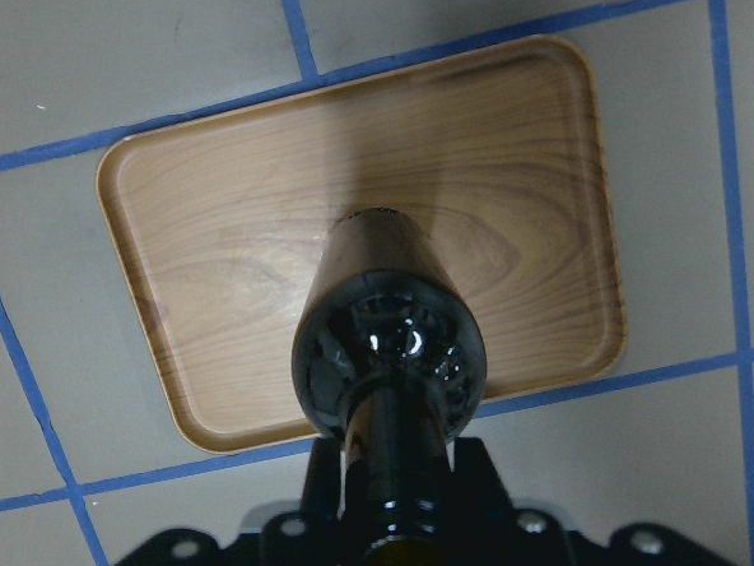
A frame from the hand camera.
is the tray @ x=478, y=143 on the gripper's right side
yes
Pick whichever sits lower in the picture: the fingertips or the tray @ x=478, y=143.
the fingertips
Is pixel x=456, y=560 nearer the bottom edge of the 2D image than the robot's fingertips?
yes
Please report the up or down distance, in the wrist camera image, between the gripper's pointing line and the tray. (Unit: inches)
4.3 inches up
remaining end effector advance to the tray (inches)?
8.4 inches
